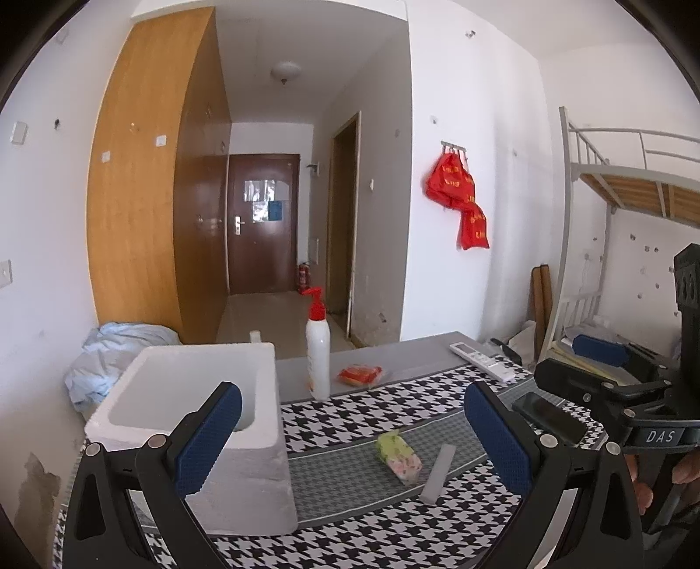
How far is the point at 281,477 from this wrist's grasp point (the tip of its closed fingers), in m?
0.127

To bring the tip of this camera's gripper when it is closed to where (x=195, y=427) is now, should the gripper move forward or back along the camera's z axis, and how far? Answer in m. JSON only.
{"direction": "back", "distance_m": 0.059}

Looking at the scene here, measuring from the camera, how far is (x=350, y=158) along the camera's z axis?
253.2cm

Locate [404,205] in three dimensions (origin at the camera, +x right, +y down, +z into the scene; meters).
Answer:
(0.299, -0.565, 1.452)

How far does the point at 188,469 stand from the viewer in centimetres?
5.9

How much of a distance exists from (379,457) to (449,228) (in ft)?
4.856

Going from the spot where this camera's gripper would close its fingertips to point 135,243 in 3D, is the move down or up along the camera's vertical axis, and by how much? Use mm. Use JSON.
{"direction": "up", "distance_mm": 350}

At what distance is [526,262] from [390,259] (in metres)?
1.231

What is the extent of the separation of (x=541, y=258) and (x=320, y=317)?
2359 mm

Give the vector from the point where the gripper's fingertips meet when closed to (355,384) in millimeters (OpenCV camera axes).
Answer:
(8, 119, 366)

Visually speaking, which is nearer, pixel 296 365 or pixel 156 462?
pixel 156 462

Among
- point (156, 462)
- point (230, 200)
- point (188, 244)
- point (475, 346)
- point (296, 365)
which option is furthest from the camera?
point (230, 200)

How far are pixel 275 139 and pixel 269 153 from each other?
239mm

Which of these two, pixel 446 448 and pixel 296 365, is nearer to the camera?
pixel 446 448

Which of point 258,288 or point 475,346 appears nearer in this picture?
point 475,346

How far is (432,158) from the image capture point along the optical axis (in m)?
1.344

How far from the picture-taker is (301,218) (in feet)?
12.125

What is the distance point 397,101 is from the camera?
1.330m

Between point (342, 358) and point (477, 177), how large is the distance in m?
1.548

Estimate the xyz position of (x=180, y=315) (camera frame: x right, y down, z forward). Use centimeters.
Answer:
(-92.1, 6.0, 123.2)

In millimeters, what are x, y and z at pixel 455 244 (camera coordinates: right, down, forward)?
(644, -372, 1566)

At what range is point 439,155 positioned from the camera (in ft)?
4.444

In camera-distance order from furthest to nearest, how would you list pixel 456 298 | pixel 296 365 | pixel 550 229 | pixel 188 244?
pixel 550 229 → pixel 456 298 → pixel 188 244 → pixel 296 365

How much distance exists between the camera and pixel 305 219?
3720mm

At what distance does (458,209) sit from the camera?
1.450 m

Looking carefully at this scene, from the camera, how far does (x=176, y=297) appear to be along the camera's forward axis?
1201 millimetres

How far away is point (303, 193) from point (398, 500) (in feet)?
12.707
